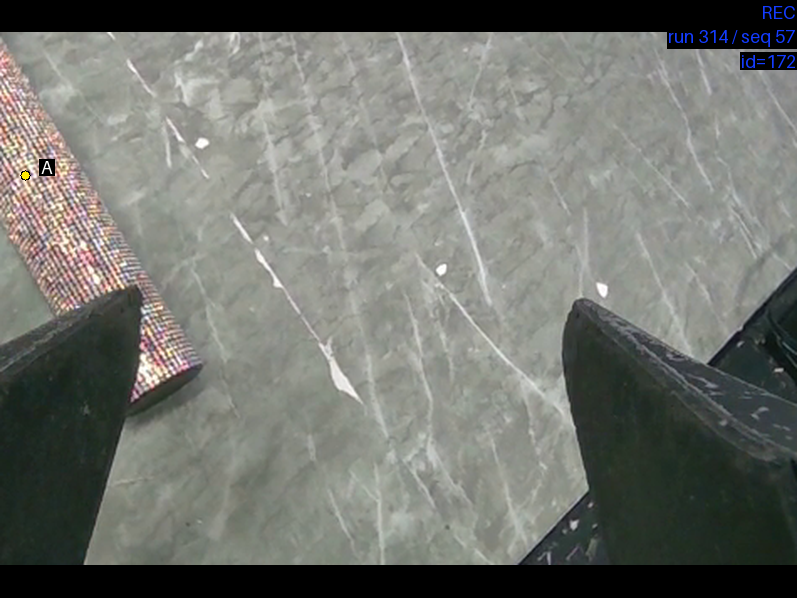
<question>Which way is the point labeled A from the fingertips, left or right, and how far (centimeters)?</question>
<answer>left: 13.8</answer>
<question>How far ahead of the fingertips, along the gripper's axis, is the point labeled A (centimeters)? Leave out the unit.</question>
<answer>11.6</answer>
